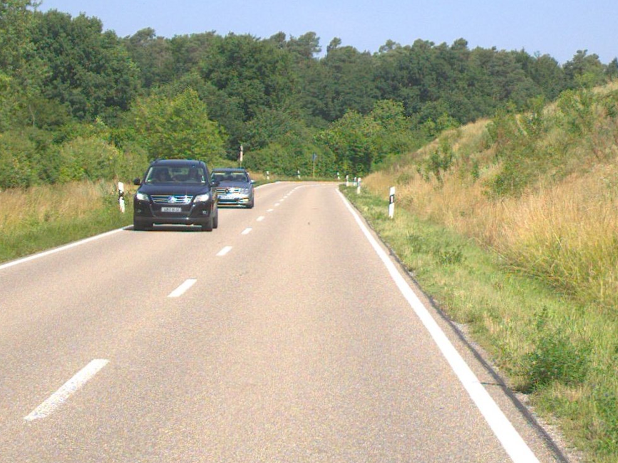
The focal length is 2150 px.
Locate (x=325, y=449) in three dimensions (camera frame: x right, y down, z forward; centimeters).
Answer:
(9, 115, 1147)

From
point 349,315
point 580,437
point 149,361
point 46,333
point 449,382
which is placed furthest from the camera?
point 349,315

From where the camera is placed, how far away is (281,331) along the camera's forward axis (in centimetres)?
1903

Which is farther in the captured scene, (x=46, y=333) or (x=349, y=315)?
(x=349, y=315)

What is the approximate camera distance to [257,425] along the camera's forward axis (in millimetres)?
12423

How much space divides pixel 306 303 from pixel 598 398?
9562 millimetres

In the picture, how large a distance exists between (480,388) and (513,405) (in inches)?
41.7

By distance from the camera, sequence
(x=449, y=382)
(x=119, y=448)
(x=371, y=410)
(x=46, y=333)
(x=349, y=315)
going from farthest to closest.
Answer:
(x=349, y=315)
(x=46, y=333)
(x=449, y=382)
(x=371, y=410)
(x=119, y=448)

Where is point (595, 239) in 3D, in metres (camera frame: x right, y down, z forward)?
(3.44, 0.09, 25.75)

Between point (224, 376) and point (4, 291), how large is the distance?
30.7 ft

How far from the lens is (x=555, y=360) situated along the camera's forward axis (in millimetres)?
14567

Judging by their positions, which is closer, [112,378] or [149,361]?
[112,378]

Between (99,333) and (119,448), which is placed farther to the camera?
(99,333)

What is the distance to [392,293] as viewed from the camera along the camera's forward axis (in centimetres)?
2479

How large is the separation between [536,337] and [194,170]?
31854 mm

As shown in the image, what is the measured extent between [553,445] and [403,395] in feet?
8.36

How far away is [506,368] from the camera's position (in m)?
15.9

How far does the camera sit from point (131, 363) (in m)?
16.1

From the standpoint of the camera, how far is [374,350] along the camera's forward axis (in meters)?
17.3

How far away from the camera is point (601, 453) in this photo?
11415 mm

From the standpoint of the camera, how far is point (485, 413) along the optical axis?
1305 centimetres

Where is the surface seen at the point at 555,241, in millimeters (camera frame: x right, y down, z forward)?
(3391, 140, 29535)

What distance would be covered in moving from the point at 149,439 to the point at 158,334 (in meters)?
7.02
